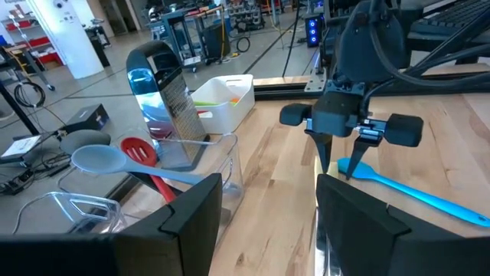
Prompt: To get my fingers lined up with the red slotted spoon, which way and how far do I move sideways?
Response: 21.7 centimeters left.

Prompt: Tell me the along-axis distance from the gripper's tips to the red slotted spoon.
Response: Around 33.7 centimeters.

